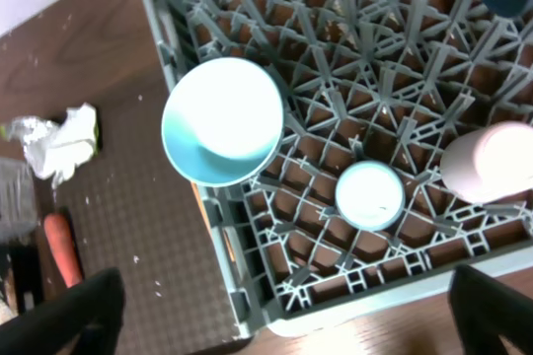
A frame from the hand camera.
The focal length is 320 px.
What's the spacing between the jaw tips and the light-blue cup? (in cm)
26.5
